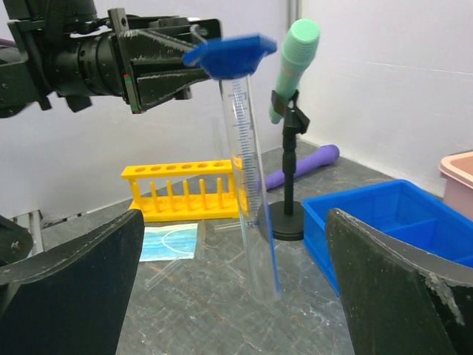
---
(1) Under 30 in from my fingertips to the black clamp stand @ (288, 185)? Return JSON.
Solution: {"result": true}
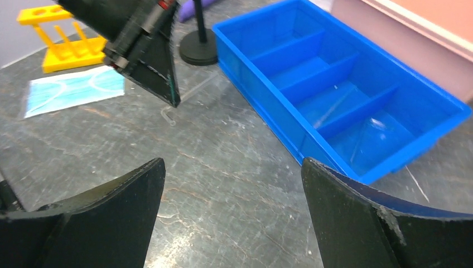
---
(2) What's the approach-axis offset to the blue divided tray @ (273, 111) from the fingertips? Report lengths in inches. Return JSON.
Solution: {"result_in": 6.8}
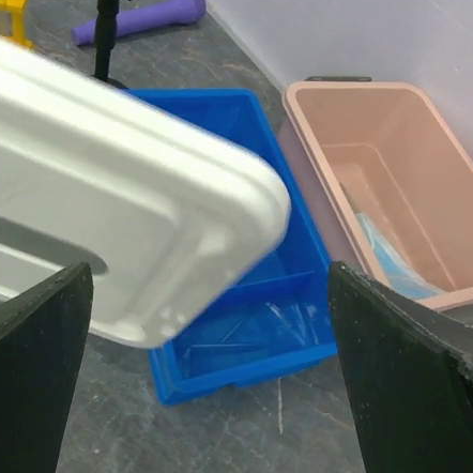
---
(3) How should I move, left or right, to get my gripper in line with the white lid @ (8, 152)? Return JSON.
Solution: {"result": "left"}
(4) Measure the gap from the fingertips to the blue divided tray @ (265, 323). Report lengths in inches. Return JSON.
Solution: {"result_in": 15.4}
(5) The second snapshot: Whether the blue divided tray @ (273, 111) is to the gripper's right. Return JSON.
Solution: {"result": true}
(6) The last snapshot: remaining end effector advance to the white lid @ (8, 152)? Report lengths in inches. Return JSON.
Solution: {"result_in": 1.9}
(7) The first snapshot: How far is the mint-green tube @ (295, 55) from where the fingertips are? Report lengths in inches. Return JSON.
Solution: {"result_in": 12.3}
